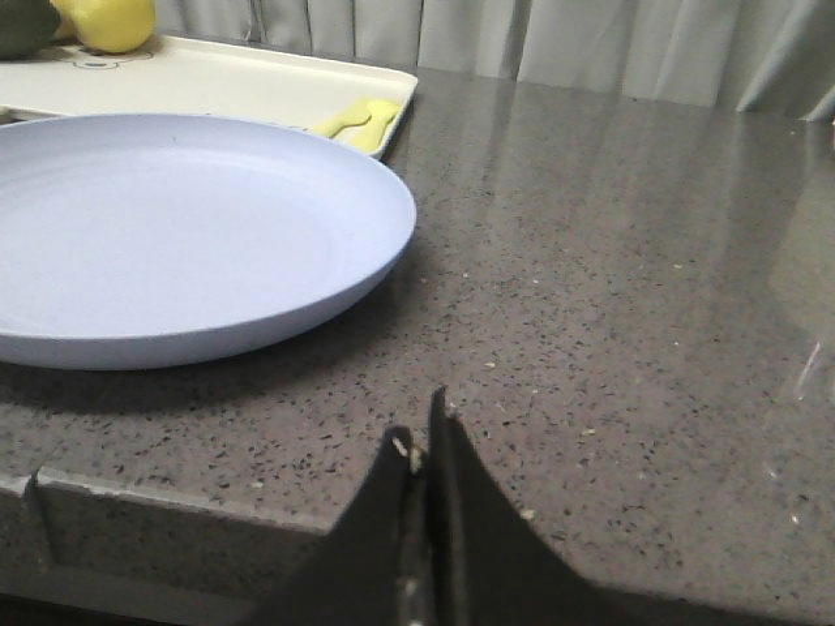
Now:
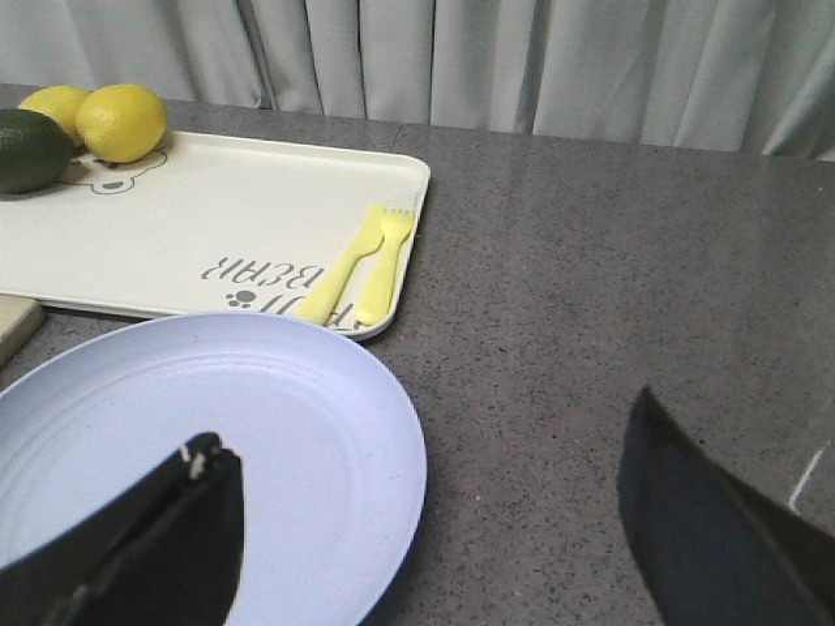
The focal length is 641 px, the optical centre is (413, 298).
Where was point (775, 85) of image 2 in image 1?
[747, 43]
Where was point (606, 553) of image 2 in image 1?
[599, 319]
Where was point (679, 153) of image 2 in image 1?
[656, 103]
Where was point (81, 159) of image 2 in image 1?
[66, 48]
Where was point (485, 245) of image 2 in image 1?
[472, 135]
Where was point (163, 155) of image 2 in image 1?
[150, 54]
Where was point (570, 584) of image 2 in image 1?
[563, 335]
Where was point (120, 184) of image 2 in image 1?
[103, 65]
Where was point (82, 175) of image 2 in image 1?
[65, 56]
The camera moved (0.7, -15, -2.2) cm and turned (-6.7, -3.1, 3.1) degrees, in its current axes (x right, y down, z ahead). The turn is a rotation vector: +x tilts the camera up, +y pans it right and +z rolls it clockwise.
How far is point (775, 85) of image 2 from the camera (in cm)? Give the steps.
Same point in image 1: (747, 43)
Lens distortion: small
Corrected for the turn = (747, 43) rotated by (6.7, 3.1, -3.1) degrees = (796, -79)
Disparity in y = -79 - 85 = -164 px
Pixels from centre = -79 - 298 = -377 px
Depth = (focal length * move down - pixels from centre * move ahead) / disparity = (641 * (-15) - (-377) * (-2.2)) / (-164) = (-9615 - 829.4) / (-164) = -10444.4 / (-164) = 63.7 cm
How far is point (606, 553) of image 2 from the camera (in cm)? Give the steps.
Same point in image 1: (599, 319)
Lens distortion: small
Corrected for the turn = (599, 319) rotated by (6.7, 3.1, -3.1) degrees = (637, 232)
Disparity in y = 232 - 553 = -321 px
Pixels from centre = 232 - 298 = -66 px
Depth = (focal length * move down - pixels from centre * move ahead) / disparity = (641 * (-15) - (-66) * (-2.2)) / (-321) = (-9615 - 145.2) / (-321) = -9760.2 / (-321) = 30.4 cm
